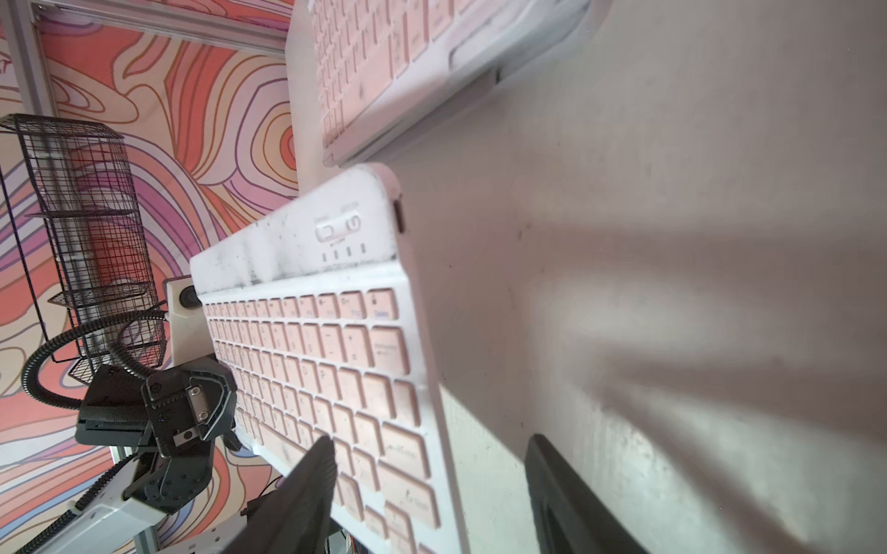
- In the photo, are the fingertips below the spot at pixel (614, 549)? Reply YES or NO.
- NO
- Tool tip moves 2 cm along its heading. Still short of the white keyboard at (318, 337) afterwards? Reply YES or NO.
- YES
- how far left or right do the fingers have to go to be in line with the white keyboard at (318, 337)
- 1.8 in to the left
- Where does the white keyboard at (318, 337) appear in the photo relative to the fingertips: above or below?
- above
